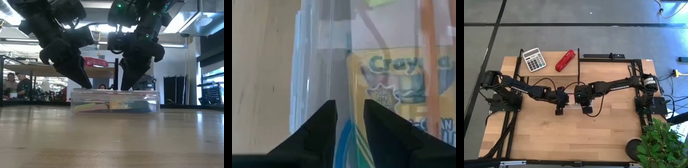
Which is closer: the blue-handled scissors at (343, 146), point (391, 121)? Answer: point (391, 121)
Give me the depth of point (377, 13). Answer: 0.152 m
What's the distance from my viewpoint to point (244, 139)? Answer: 0.149 m
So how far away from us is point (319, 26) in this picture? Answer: 0.152 m
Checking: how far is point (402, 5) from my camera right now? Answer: 0.154 m
